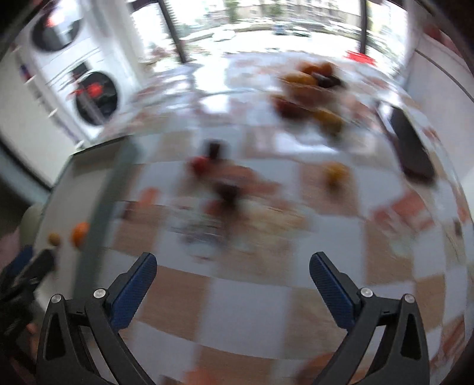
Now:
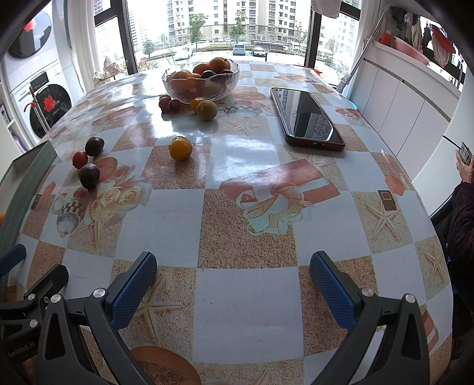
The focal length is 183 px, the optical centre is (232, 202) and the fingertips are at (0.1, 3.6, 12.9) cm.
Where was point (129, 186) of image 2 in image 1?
[286, 208]
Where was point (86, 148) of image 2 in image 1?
[207, 152]
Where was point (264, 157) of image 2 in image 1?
[391, 185]
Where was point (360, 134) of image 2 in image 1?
[440, 159]
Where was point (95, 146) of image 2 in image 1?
[216, 150]
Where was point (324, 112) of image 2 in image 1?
[419, 136]
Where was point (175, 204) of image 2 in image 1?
[341, 231]
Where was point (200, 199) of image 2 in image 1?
[360, 227]
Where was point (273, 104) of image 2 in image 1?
[380, 121]
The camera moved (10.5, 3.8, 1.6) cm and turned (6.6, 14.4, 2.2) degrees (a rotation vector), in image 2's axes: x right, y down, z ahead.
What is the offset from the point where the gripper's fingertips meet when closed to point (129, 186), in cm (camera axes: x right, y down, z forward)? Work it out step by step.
Match in image 1: (286, 208)
Lens distortion: too large to triangulate
Estimated depth ~ 15.1 cm
Right of the camera ~ -9.6 cm
Down from the camera ~ -1.5 cm
From the fingertips = (right, down, depth) - fingertips = (-9.6, -1.5, 15.1) - (0.1, 3.6, 12.9) = (-9.7, -5.1, 2.2) cm
If I closed now, would that point be between the fingertips? no
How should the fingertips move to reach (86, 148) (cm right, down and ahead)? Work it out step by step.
Match in image 1: (207, 152)
Lens distortion: too large to triangulate
Estimated depth ~ 17.0 cm
Right of the camera ~ -18.7 cm
Down from the camera ~ -6.9 cm
From the fingertips = (right, down, depth) - fingertips = (-18.7, -6.9, 17.0) - (0.1, 3.6, 12.9) = (-18.8, -10.5, 4.1) cm
If I closed now, would that point be between the fingertips? no
